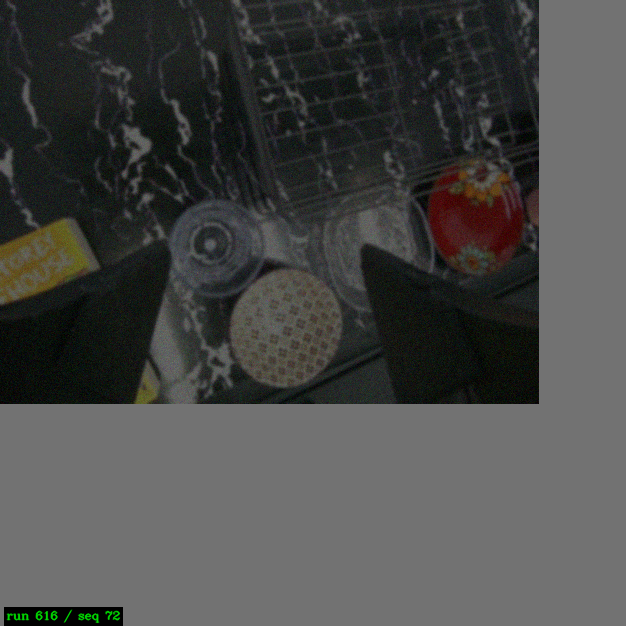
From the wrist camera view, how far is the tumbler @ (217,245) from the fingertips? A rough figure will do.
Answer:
23cm.
